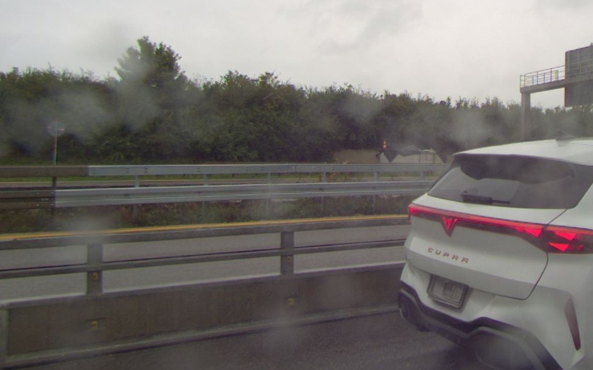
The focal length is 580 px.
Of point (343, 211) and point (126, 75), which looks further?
point (126, 75)

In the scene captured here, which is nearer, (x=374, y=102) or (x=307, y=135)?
(x=307, y=135)

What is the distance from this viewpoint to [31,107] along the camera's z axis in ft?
113

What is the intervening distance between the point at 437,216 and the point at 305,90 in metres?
42.9

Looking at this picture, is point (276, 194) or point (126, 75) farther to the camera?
point (126, 75)

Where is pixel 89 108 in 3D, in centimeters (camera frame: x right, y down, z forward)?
(-1155, -428, 3563)

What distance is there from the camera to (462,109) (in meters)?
46.4

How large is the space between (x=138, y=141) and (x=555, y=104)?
137 feet

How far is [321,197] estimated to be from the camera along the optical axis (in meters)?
13.6

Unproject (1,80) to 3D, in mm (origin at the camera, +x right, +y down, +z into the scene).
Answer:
(-16588, -5819, 36545)

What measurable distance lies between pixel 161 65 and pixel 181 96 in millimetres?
2350

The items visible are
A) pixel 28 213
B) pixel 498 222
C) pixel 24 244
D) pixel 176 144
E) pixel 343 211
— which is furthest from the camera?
pixel 176 144

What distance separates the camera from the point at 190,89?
38988 millimetres

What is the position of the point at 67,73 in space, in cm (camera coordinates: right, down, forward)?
(-1363, -661, 3803)

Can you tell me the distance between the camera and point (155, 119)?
37.1 m

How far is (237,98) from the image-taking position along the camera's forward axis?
40117mm

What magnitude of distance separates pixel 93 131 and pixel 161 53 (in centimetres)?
636

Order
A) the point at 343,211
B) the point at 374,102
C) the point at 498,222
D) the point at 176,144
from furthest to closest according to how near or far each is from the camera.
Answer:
the point at 374,102 → the point at 176,144 → the point at 343,211 → the point at 498,222

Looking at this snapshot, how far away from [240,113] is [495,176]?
3726 centimetres

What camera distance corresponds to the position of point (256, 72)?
41110 millimetres

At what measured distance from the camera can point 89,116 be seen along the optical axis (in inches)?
1402

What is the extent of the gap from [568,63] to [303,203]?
36.5m

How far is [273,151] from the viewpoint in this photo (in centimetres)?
3966
